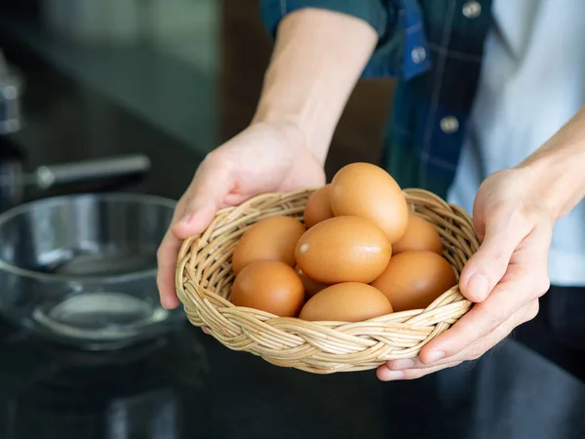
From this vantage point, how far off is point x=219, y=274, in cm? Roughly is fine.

About 82 centimetres.

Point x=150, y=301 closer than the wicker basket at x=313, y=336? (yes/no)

No.

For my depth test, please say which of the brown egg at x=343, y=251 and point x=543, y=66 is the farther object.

Point x=543, y=66 is more distant.

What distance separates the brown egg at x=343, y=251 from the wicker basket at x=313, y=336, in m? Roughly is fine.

Around 0.09 metres, point to point.

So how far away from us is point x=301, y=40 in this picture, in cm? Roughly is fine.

Point x=301, y=40 sits about 95 centimetres away.

